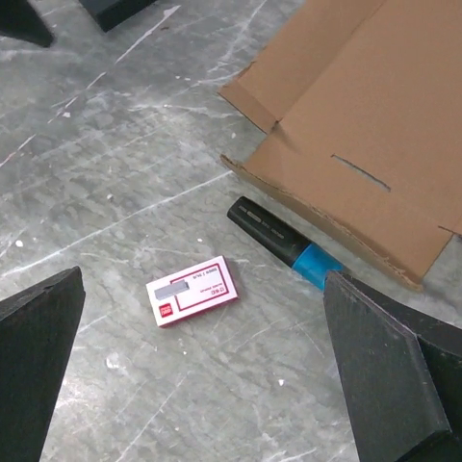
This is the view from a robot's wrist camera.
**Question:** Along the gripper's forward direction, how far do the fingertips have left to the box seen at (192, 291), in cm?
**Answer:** The box seen at (192, 291): 10cm.

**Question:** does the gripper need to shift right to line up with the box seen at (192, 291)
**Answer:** No

